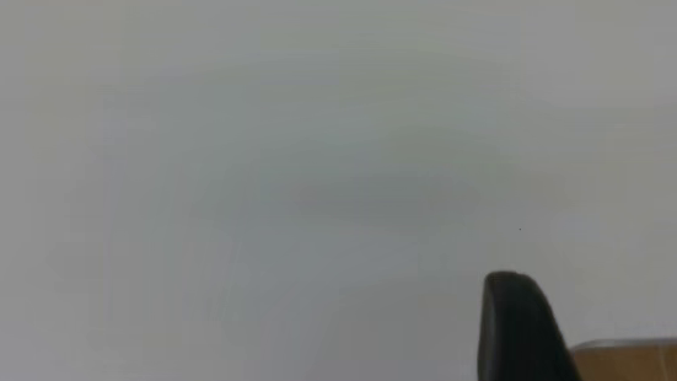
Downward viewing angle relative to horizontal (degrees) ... 67 degrees
